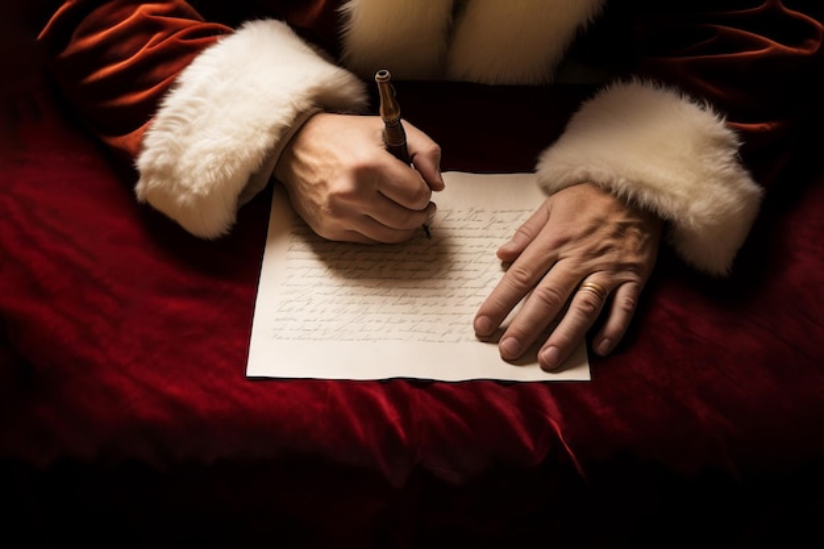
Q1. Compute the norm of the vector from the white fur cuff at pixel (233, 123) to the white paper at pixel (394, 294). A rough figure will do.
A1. approx. 16 cm

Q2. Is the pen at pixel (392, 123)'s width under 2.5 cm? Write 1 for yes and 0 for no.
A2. 1

